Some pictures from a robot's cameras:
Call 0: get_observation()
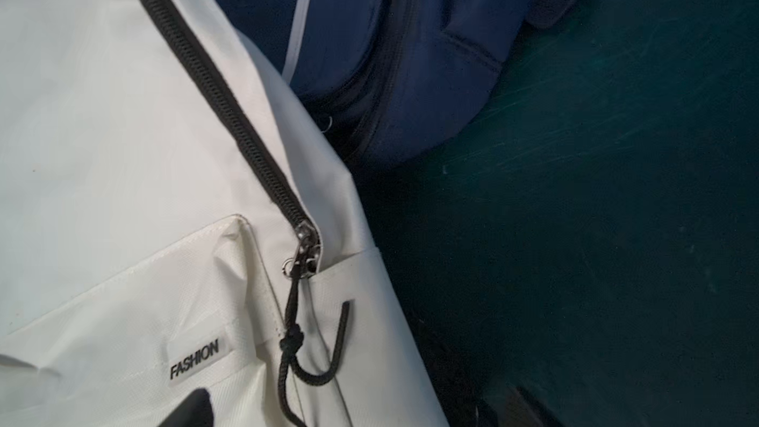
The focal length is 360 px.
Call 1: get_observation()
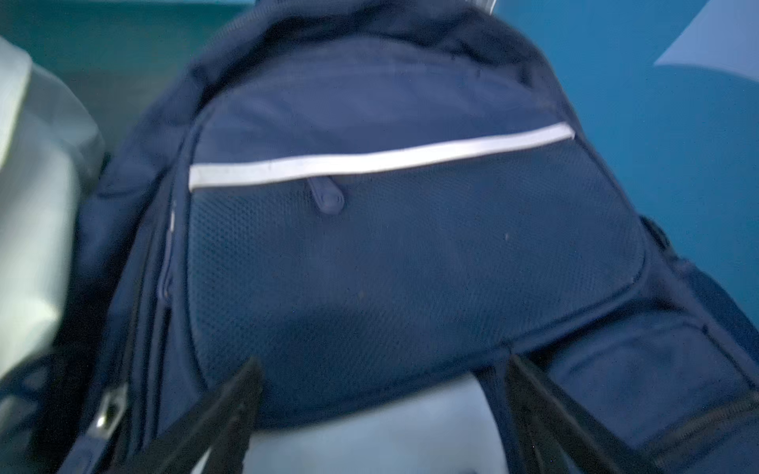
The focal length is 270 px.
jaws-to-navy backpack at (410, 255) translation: right 0.6in / up 0.9in / forward 1.7in
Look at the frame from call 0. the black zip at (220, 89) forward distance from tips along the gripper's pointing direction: 3.6in
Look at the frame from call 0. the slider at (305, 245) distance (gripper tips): 3.2in
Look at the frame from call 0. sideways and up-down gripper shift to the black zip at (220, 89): left 2.1in / up 2.6in
